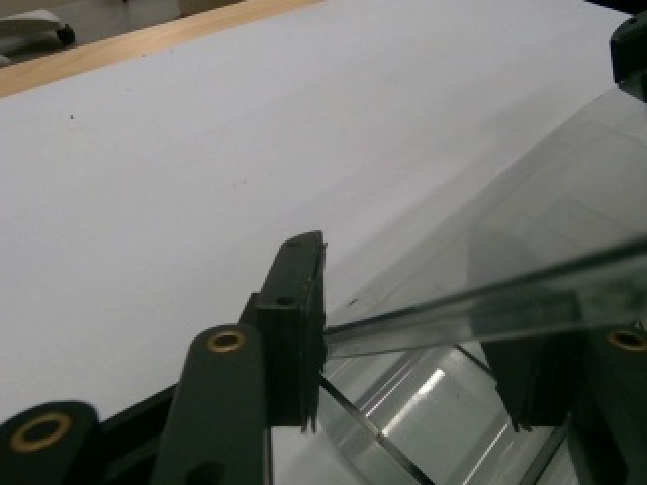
depth of the spot at pixel (492, 407)
Report lengths in inches. A rough figure will do.
Answer:
6 inches
depth of the spot at pixel (255, 338)
Report lengths in inches. A rough figure will do.
Answer:
3 inches
depth of the spot at pixel (336, 271)
Report lengths in inches. A rough figure will do.
Answer:
8 inches
depth of the spot at pixel (381, 243)
Report lengths in inches. A rough figure will do.
Answer:
8 inches
depth of the spot at pixel (144, 168)
Report lengths in inches. A rough figure will do.
Answer:
10 inches
depth of the spot at pixel (431, 393)
Report lengths in inches. A rough figure will do.
Answer:
6 inches
